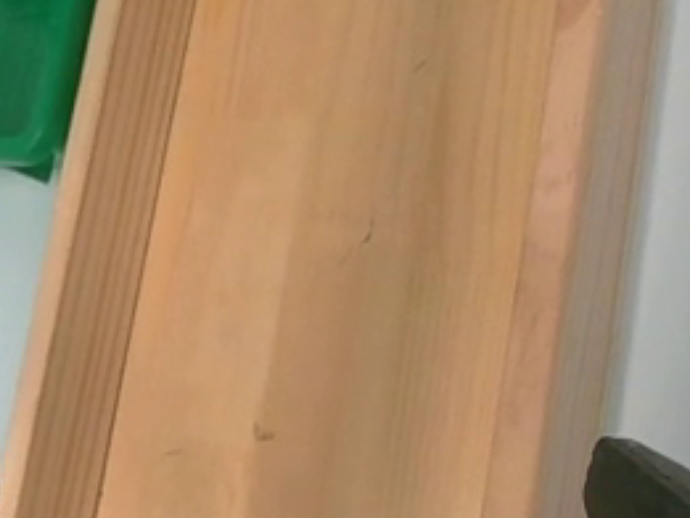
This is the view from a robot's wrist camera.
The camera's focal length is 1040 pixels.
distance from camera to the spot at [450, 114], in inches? 16.3 inches
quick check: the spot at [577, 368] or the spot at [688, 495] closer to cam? the spot at [688, 495]
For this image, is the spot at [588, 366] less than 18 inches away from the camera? yep
